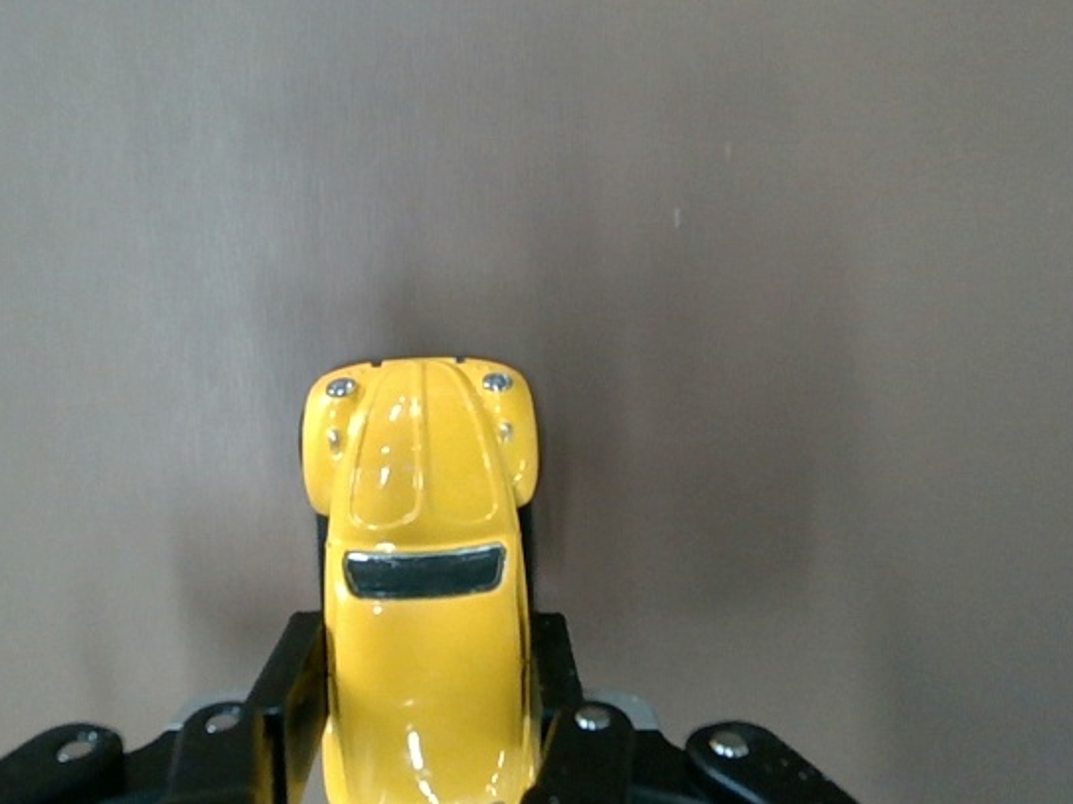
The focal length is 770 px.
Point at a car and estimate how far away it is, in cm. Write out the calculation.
Position in the image: (417, 445)
Opposite edges: (325, 593), (528, 593)
Size in pixels = 528 - 325 = 203 px
Actual size ≈ 3.8 cm
Distance = focal length * actual size / size in pixels = 770 * 3.8 / 203 = 14.4 cm
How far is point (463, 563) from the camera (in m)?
0.143
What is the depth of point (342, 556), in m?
0.143
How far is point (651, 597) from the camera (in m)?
0.173
